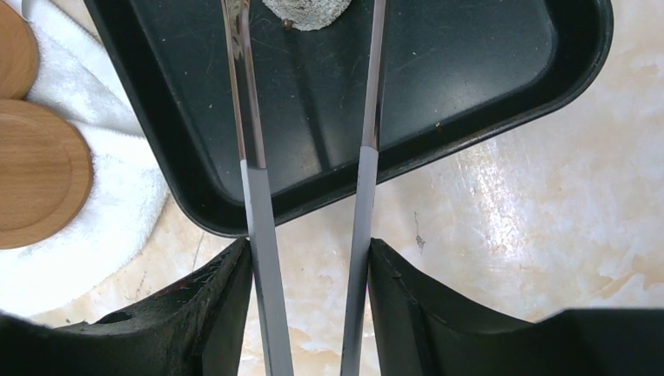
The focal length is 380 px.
1. Looking from the camera, how much further away is point <103, 305> than point <410, 293>, in centimeters? Number only.
17.6
2. What depth does the camera see point <466, 22> at, in centimeters? Number only.
20.5
3. I need to know which is nearer the camera, point <343, 191> or point <180, 114>.
point <343, 191>
